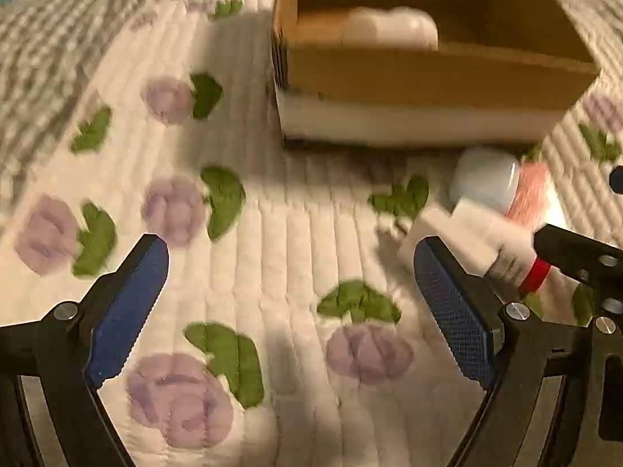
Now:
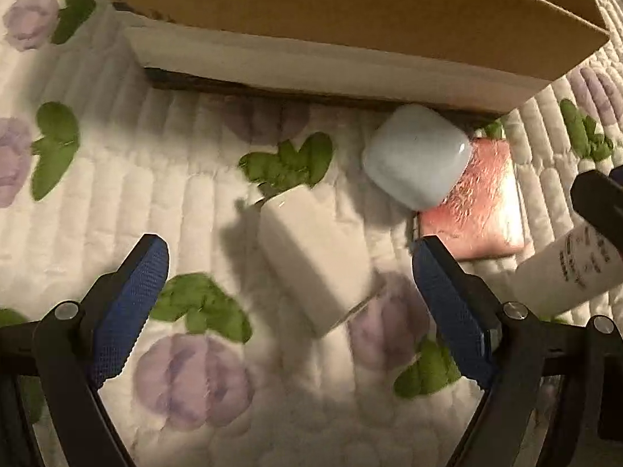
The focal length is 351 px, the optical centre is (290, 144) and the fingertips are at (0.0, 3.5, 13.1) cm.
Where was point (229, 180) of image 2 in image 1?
[364, 214]
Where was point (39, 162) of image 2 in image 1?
[211, 211]
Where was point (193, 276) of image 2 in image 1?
[351, 283]
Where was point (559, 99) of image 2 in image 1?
[577, 121]
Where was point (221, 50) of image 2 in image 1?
[356, 119]
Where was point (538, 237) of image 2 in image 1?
[577, 225]
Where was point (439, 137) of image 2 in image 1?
[497, 166]
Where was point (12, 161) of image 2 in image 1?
[184, 211]
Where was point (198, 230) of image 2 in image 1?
[349, 251]
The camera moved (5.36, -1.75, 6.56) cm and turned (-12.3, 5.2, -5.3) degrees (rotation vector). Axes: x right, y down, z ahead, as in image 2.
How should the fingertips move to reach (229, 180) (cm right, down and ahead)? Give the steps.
Same point in image 1: (364, 214)
Lens distortion: small
With the camera's turn undone = (364, 214) rotated by (12.3, -5.2, 5.3) degrees = (327, 142)
Disparity in x = 327 - 229 = 98 px
Pixels from centre = 327 - 290 = 37 px
Depth = (focal length * move right - pixels from centre * move ahead) / disparity = (351 * 5.36 - 37 * 6.56) / 98 = (1881.36 - 242.72) / 98 = 1638.64 / 98 = 16.7 cm
Right of the camera = (x - centre x) * depth / focal length = (229 - 290) * 16.7 / 351 = -2.9 cm
Down from the camera = (y - centre y) * depth / focal length = (180 - 144) * 16.7 / 351 = 1.7 cm
From the fingertips = (right, down, depth) - fingertips = (-2.9, 1.7, 16.7) - (0.0, 3.5, 13.1) = (-2.9, -1.8, 3.6) cm
Would closing now pinch that exact spot? no
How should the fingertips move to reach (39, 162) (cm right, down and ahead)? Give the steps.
Same point in image 1: (211, 211)
Lens distortion: too large to triangulate
Depth ~ 13.8 cm
Right of the camera ~ -12.2 cm
Down from the camera ~ 0.9 cm
From the fingertips = (right, down, depth) - fingertips = (-12.2, 0.9, 13.8) - (0.0, 3.5, 13.1) = (-12.2, -2.6, 0.7) cm
Would closing now pinch that exact spot? no
